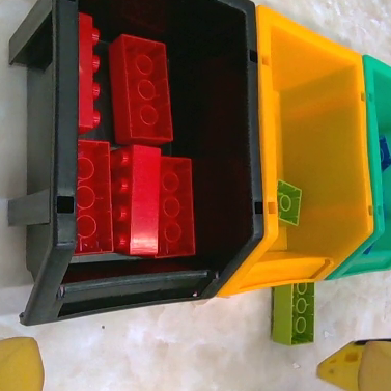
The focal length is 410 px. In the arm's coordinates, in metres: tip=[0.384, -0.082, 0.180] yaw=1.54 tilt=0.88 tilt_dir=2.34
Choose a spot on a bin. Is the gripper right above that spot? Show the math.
Bin: at (323, 136)
Spot straight below the gripper: (26, 311)
Error right in the picture ~ 0.223 m
Error up in the picture ~ 0.128 m
Picture right, in the arm's axes = (cos(yaw), sin(yaw)) = (cos(1.54), sin(1.54)) = (0.031, 1.000)
Picture up, in the arm's axes = (-sin(yaw), cos(yaw)) = (-1.000, 0.031)
Move = error right * picture right + error up * picture up = 0.223 * (0.031, 1.000) + 0.128 * (-1.000, 0.031) = (-0.121, 0.227) m
Target = tip + move = (0.384, -0.082) + (-0.121, 0.227) = (0.263, 0.145) m
Distance to move = sqrt((-0.121)**2 + 0.227**2) = 0.257 m
Lined up (within 0.02 m)? 0.257 >= 0.02, so no
